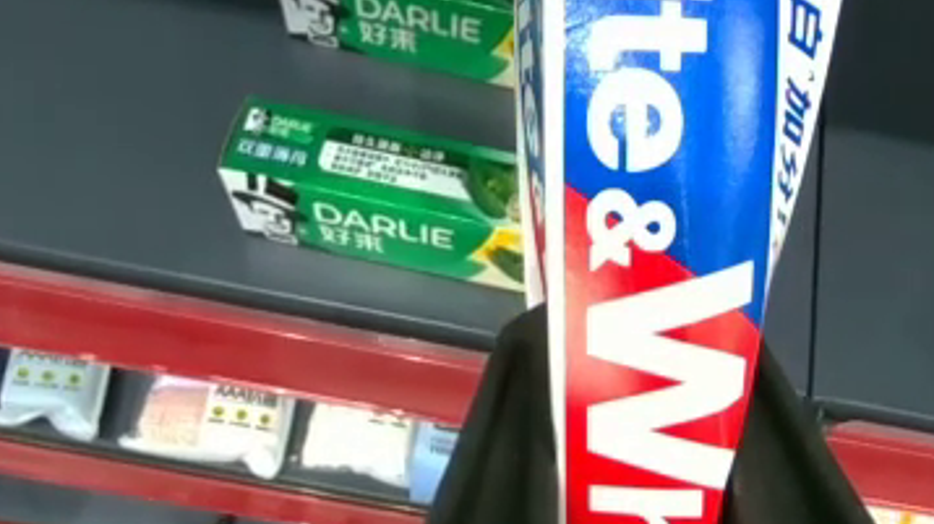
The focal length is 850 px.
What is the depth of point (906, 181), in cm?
38.3
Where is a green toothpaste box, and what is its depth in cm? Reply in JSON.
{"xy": [366, 191], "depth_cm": 30.1}
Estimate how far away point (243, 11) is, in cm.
37.9
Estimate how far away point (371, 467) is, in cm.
72.2
